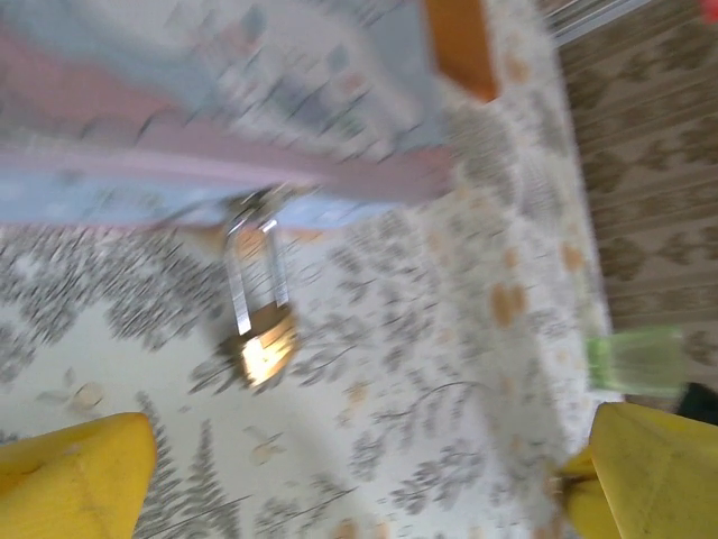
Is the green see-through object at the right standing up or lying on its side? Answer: Lying on its side
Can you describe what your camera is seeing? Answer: A brass padlock with a long shackle hangs from a pastel-coloured box on a surface with a leaf and fern print, with yellow gripper fingers at the lower edges and a green translucent object to the right.
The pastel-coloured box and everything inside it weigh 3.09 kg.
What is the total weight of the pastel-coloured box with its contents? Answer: The box and its contents weigh 3.09 kg.
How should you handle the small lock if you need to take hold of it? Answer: Grip its brass body gently between your fingers and avoid tugging, since it hangs from the pastel box.
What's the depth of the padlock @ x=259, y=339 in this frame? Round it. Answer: Measured from the camera, the padlock @ x=259, y=339 is 17cm away.
